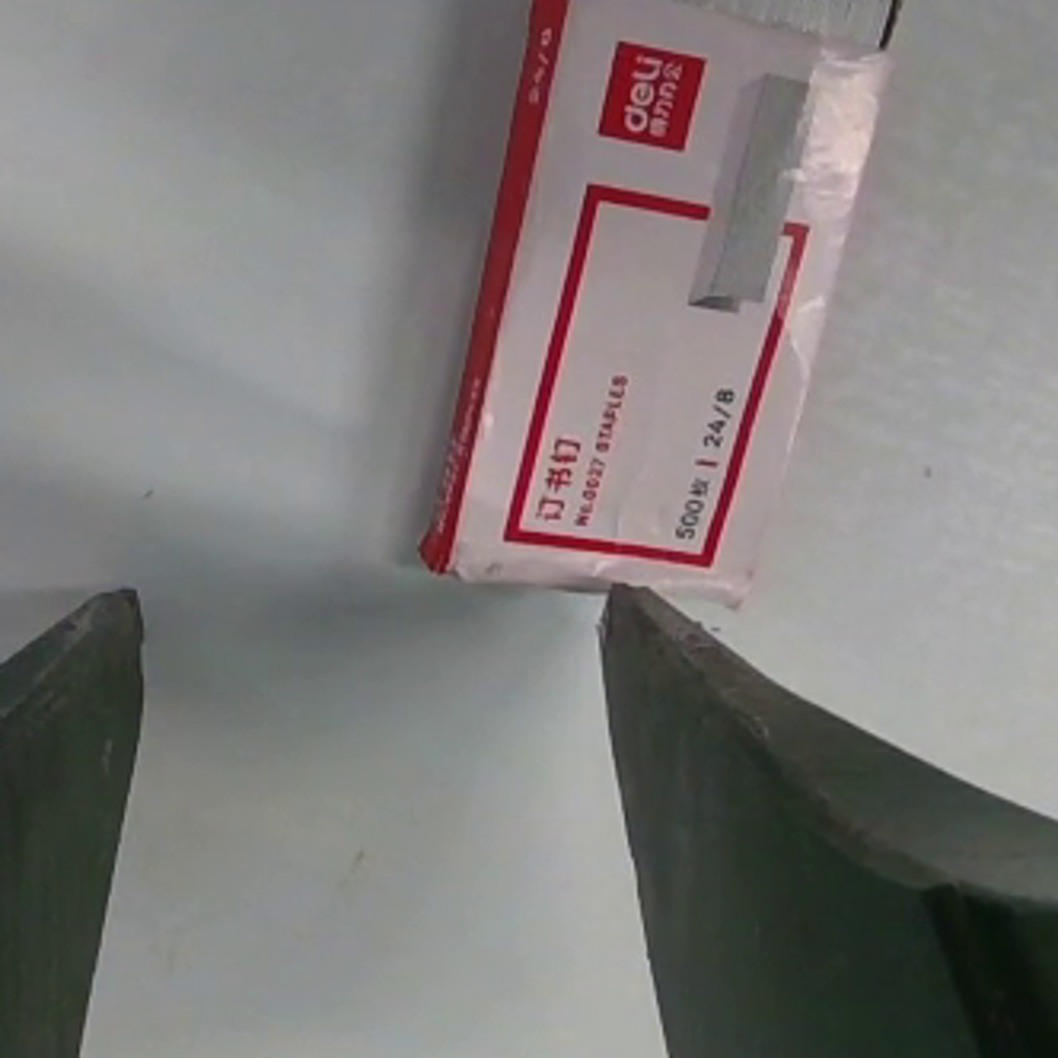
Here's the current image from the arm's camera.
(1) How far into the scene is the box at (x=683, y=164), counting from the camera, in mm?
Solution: 138 millimeters from the camera.
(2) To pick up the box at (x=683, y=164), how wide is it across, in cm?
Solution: My estimate is 4.0 centimeters.
